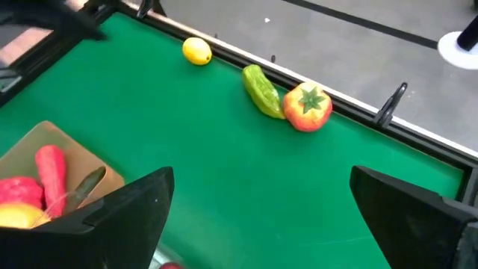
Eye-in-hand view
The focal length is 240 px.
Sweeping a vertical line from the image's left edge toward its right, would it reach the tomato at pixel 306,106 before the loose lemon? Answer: no
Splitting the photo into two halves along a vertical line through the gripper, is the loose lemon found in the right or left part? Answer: left
